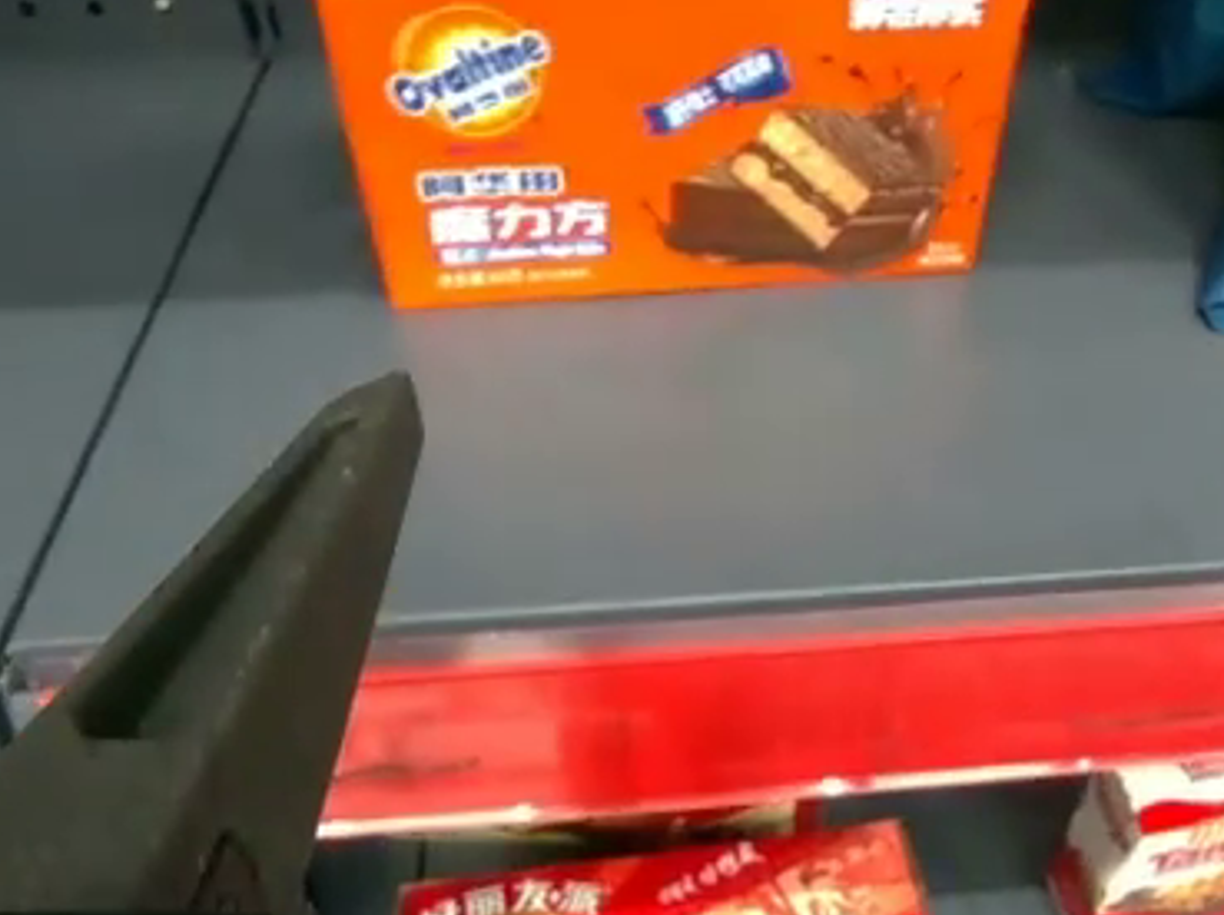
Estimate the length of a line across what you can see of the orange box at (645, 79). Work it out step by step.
Physical size ≈ 17.8 cm
Edge pixels: (333, 79), (1013, 79)
Apparent size = 1013 − 333 = 680 px
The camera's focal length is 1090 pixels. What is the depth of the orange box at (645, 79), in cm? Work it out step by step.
Depth = focal length × physical size ÷ apparent size = 1090 × 17.8 ÷ 680 = 28.5 cm
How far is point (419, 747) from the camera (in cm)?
24.1
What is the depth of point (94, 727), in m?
0.075
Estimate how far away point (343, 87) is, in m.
0.270
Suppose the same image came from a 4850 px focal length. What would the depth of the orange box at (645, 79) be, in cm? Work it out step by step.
Depth = focal length × physical size ÷ apparent size = 4850 × 17.8 ÷ 680 = 127.0 cm
